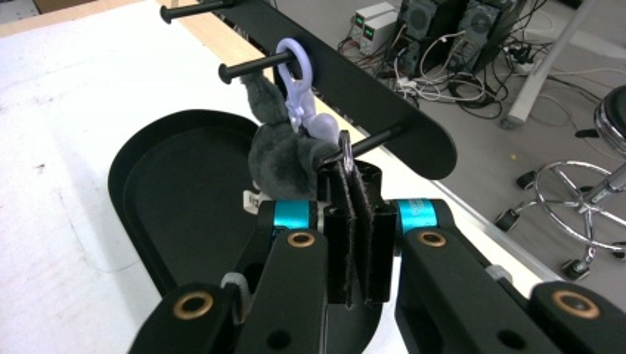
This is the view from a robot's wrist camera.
camera depth of the point at column 391, row 40:
148.5 cm
lens-to-black oval tray near column 148, row 199 distance:
31.5 cm
closest between the grey plush keychain near column 285, row 151 and the point at column 390, row 219:
the point at column 390, row 219
the black peg rack near column 355, row 81 depth estimate:
13.5 cm
farther target (the point at column 560, row 136, the point at column 68, row 307):
the point at column 560, row 136
